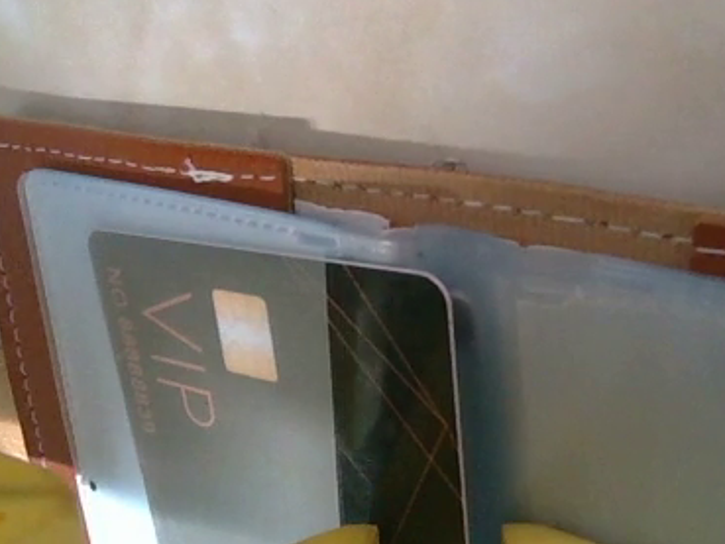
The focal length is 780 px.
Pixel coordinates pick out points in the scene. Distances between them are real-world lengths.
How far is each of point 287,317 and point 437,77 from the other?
1.29 inches

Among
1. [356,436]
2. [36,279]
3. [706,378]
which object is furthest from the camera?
[36,279]

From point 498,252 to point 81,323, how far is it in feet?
0.21

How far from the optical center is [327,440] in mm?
95

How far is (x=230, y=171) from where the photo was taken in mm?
91

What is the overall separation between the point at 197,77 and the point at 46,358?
52mm

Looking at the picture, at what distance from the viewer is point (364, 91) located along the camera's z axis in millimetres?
84

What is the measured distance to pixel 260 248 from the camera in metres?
0.09

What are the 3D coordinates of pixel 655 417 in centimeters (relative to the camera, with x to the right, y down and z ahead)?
(2.9, 1.5, 7.5)

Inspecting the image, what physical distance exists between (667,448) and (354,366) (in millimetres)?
35

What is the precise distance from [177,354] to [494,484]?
4.5 cm

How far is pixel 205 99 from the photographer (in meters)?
0.10

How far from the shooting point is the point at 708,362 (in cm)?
7.0

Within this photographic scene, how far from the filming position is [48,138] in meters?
0.11

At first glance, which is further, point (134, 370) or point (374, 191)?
point (134, 370)

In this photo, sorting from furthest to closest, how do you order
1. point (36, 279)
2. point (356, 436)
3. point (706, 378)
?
point (36, 279)
point (356, 436)
point (706, 378)

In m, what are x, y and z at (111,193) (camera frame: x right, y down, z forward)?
(-0.032, -0.010, 0.102)

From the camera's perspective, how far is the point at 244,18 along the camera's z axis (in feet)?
0.29

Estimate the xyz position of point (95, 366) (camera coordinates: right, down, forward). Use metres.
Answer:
(-0.038, 0.014, 0.115)

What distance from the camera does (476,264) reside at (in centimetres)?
8.0

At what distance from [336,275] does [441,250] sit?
1.2cm

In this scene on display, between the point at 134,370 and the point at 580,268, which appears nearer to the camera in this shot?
the point at 580,268

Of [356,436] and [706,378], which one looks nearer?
[706,378]
